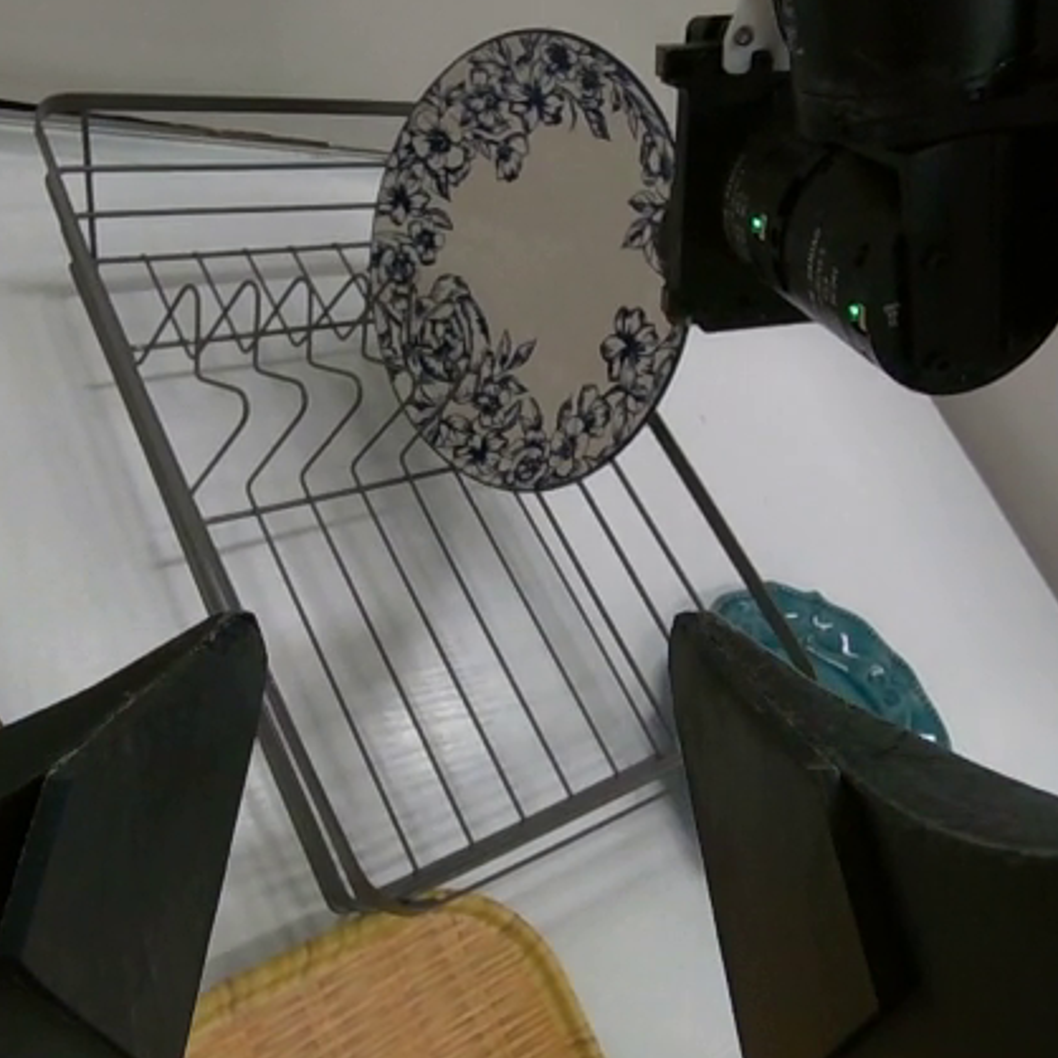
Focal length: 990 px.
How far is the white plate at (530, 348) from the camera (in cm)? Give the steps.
Actual size ~ 21.3 cm
Opposite edges: (509, 34), (539, 489)
Size in pixels = sqrt((539 - 509)**2 + (489 - 34)**2) = 456 px
Depth = focal length * actual size / size in pixels = 990 * 21.3 / 456 = 46.2 cm
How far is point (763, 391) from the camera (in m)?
0.758
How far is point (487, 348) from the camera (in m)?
0.500
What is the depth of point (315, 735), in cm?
46.7
